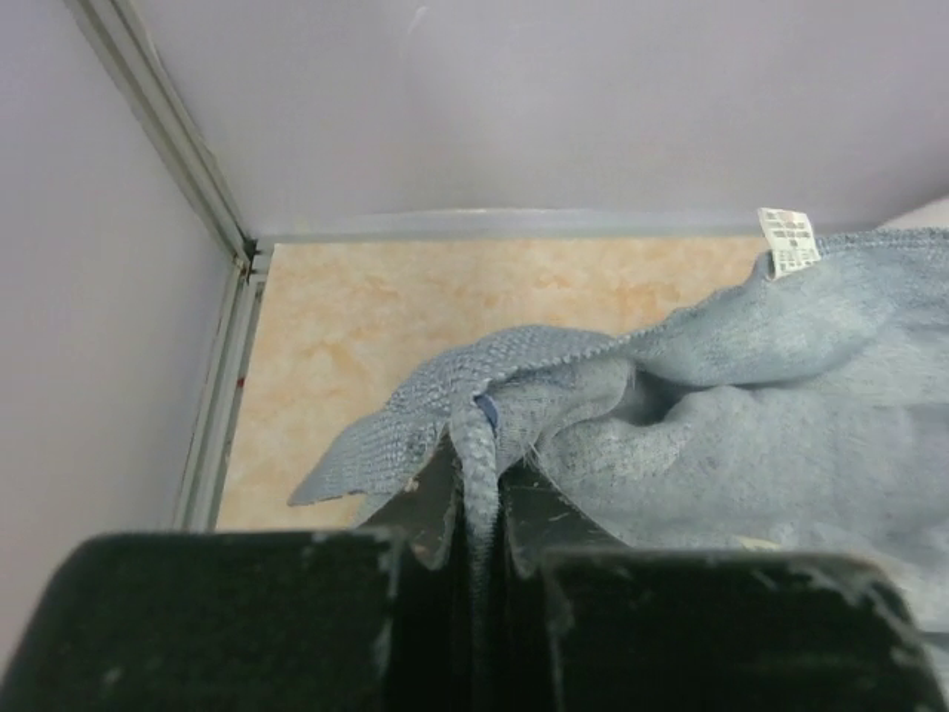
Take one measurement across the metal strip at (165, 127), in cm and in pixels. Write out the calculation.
Actual size ~ 4.5 cm
Edge pixels: (149, 137), (187, 114)
Size in pixels = sqrt((187 - 149)**2 + (137 - 114)**2) = 44 px
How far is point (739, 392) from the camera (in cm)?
21.8
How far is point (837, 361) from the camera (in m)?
0.226
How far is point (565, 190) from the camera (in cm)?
68.1
